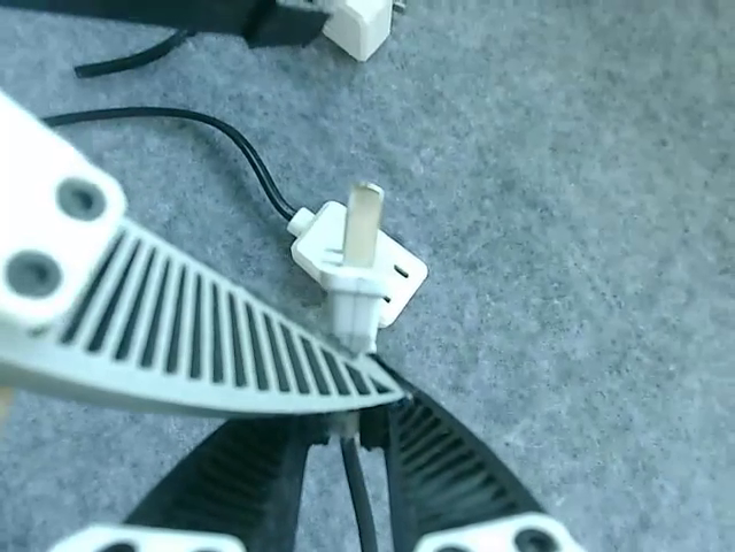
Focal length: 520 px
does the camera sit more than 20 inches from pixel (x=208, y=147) no
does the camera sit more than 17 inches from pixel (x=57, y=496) no
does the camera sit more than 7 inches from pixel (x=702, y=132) yes
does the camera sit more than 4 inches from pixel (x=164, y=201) yes
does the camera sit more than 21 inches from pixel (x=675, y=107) no
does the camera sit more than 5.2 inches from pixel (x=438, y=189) yes
